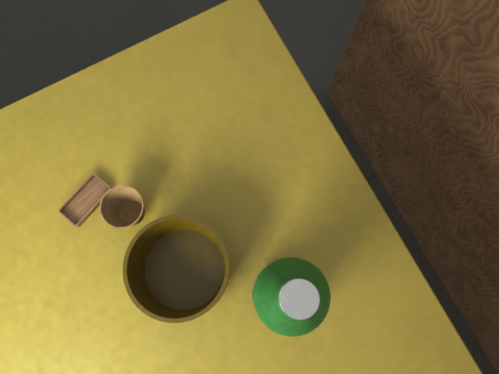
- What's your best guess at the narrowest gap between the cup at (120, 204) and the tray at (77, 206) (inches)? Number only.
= 0.8
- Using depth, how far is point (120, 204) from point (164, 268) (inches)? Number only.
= 3.8
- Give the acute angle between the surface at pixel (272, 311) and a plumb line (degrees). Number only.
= 26
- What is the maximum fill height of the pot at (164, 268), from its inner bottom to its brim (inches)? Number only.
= 2.5
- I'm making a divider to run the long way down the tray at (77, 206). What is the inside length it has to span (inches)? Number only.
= 2.4
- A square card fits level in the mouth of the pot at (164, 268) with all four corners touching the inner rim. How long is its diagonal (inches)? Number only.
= 4.2
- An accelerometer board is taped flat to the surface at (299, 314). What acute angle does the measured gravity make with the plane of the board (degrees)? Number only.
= 90
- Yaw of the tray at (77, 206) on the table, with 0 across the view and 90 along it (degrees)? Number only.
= 50
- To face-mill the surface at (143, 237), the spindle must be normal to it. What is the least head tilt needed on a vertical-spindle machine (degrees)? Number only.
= 87
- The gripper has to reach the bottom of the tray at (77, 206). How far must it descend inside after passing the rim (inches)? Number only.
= 0.3
